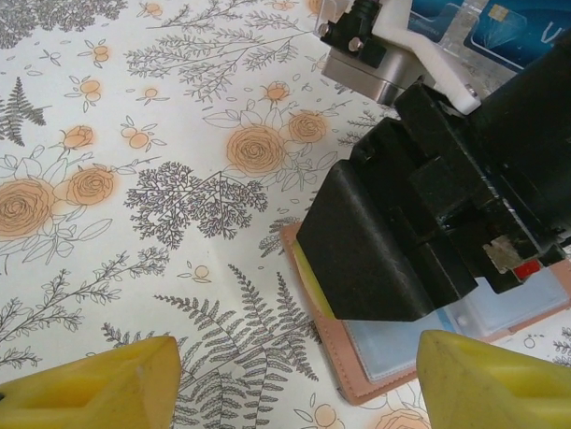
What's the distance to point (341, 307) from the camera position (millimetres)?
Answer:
About 135mm from the camera.
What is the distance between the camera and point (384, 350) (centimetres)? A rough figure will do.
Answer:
Roughly 19cm from the viewpoint.
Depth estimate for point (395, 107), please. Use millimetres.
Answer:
Approximately 112mm.
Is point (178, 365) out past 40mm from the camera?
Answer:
yes
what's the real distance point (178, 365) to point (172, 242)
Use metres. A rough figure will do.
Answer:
Around 0.13m, point to point.
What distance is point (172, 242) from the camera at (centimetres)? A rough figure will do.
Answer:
About 21cm.
